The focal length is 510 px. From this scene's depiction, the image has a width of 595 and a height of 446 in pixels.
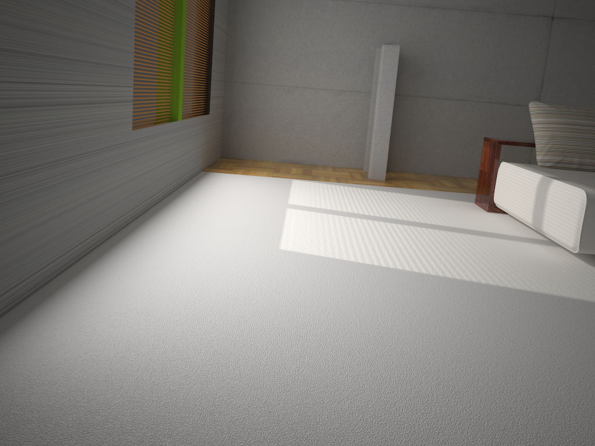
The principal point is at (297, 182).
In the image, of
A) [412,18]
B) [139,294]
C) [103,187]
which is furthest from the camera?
[412,18]

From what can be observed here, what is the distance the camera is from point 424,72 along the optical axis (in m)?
7.21

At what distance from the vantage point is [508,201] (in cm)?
466

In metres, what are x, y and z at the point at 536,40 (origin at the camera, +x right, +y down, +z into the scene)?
(3.30, -1.96, 7.10)

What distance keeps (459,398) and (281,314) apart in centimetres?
87

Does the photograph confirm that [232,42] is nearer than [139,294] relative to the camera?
No

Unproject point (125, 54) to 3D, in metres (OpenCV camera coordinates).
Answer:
(-1.10, -0.81, 3.29)

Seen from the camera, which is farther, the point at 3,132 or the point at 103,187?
the point at 103,187

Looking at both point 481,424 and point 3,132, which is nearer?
point 481,424

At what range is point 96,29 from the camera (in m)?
2.82

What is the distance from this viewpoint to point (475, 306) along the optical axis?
265cm

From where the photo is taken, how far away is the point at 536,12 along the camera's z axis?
704 centimetres

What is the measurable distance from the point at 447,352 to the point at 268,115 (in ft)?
18.3

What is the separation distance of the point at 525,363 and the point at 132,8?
9.91ft

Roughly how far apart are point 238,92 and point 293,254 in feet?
14.7

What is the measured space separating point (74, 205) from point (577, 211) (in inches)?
126

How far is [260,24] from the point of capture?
714 centimetres

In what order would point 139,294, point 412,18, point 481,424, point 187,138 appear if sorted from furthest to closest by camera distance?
point 412,18 → point 187,138 → point 139,294 → point 481,424

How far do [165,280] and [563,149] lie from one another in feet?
12.4

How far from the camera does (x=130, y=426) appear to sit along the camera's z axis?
152 cm

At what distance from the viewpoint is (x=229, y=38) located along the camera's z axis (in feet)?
23.6

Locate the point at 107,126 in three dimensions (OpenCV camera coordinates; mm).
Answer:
(-1144, -331, 3089)

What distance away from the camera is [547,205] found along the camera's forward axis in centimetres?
392
